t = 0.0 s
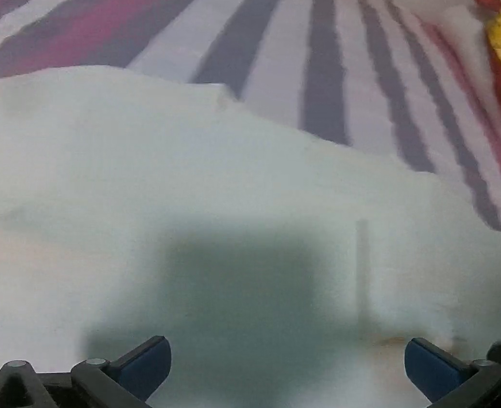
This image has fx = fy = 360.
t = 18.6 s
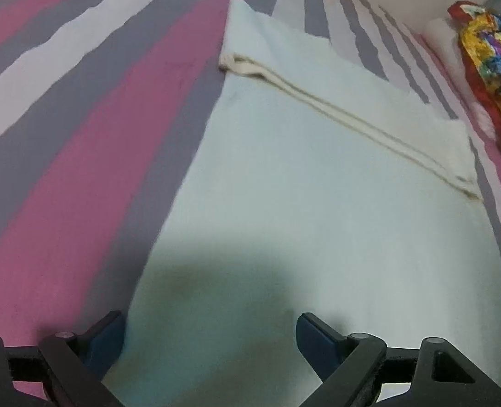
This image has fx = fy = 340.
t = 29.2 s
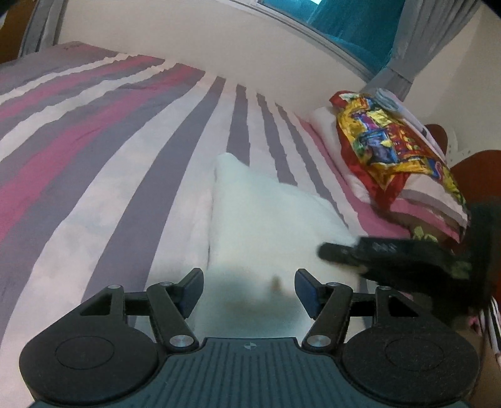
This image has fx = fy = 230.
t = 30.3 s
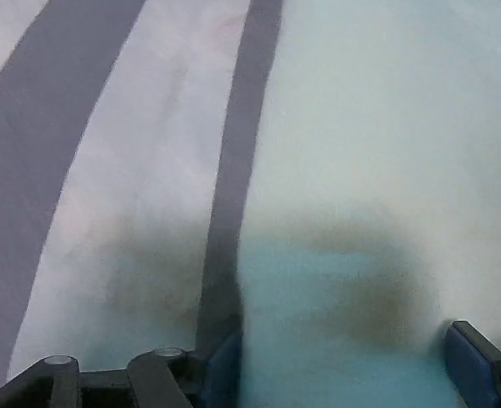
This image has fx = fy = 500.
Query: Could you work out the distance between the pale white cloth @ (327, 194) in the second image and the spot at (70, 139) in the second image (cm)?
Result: 18.0 centimeters.
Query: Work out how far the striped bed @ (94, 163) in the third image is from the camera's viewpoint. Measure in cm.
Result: 23.8 centimeters.
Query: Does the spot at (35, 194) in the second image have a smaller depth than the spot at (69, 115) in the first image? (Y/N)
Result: Y.
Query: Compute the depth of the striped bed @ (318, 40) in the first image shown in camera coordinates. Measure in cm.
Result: 44.3 centimeters.
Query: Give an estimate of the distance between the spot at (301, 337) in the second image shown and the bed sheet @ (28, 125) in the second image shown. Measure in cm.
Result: 20.2 centimeters.
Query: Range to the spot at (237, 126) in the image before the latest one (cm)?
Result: 54.3 centimeters.
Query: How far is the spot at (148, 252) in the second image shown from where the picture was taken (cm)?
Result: 16.3 centimeters.
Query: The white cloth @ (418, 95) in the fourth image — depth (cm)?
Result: 17.3 centimeters.
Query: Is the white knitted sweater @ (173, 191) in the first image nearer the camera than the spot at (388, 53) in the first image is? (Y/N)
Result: Y.
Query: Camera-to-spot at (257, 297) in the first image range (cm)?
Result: 19.2 centimeters.
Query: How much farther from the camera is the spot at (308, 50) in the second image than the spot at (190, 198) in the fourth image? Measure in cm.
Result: 23.5 centimeters.
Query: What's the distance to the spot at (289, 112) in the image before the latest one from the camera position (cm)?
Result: 102.1 centimeters.
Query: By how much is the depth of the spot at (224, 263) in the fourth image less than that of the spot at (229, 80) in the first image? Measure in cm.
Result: 15.8 centimeters.
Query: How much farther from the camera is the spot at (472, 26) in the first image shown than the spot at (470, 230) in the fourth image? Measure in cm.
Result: 49.4 centimeters.
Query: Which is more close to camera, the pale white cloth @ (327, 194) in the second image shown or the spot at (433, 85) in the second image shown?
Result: The pale white cloth @ (327, 194) in the second image shown.
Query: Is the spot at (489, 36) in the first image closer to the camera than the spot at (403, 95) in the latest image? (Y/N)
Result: N.
